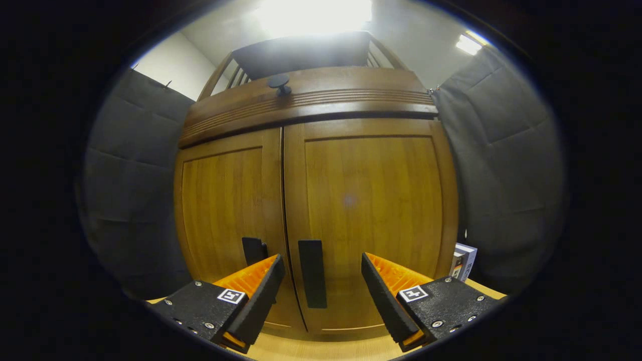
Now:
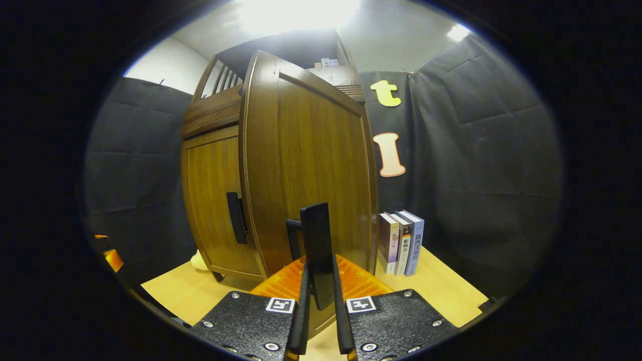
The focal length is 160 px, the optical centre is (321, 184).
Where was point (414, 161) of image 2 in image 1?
hidden
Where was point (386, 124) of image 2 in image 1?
hidden
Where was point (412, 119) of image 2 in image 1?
hidden
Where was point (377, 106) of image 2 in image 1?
hidden
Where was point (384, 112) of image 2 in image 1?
hidden
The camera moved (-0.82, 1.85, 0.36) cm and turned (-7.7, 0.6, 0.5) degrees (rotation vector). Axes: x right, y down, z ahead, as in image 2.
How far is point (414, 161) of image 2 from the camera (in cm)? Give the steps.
In image 1: hidden, so can't triangulate
Depth by eye ≈ 64.1 cm
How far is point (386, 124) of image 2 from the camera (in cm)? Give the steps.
In image 1: hidden, so can't triangulate
Depth by eye ≈ 63.5 cm
